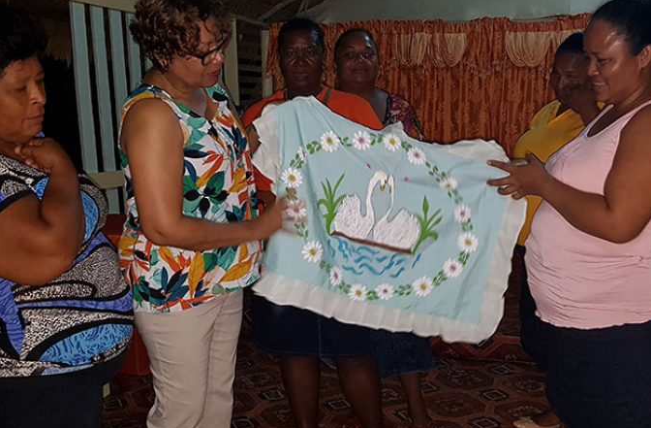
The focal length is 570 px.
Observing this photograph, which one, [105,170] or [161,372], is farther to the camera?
[105,170]

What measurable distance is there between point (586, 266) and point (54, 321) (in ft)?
3.90

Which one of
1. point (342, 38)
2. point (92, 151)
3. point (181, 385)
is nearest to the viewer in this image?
point (181, 385)

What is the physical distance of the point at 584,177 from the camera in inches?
53.6

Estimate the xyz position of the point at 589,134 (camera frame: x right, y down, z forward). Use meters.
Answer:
(0.67, -0.20, 1.46)

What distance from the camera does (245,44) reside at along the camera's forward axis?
517cm

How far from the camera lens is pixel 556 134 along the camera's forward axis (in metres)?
2.19

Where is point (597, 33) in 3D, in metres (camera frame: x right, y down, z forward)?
(0.65, -0.43, 1.37)

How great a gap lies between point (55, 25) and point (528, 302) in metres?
2.72

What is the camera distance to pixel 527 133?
2.39 metres

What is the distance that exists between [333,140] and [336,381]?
1.70m

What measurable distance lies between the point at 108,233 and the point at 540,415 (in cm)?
204

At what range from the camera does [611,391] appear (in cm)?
138

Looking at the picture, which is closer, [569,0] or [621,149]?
[621,149]

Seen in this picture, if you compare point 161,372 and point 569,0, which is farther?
point 569,0

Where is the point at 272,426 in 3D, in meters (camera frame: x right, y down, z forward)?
(-0.23, 0.93, 2.52)

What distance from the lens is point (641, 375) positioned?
1.35 m

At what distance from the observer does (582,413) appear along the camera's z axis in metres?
1.45

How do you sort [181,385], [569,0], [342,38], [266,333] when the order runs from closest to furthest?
[181,385] → [266,333] → [342,38] → [569,0]

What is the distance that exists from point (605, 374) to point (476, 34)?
14.1 feet

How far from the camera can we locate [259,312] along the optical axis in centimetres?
196

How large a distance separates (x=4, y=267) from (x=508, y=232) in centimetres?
128

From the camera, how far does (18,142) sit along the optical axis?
1.12m
